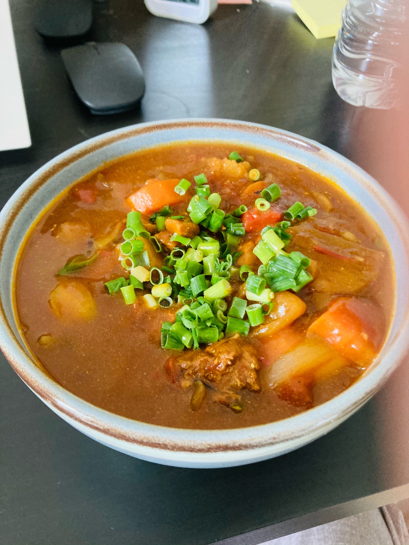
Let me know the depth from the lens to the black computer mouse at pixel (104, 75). About 538 mm
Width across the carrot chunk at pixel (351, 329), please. About 30 mm
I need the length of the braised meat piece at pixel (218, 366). About 47 mm
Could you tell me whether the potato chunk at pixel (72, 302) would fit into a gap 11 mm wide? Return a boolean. False
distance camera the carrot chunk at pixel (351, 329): About 362 mm
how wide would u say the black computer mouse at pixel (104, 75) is About 55 mm
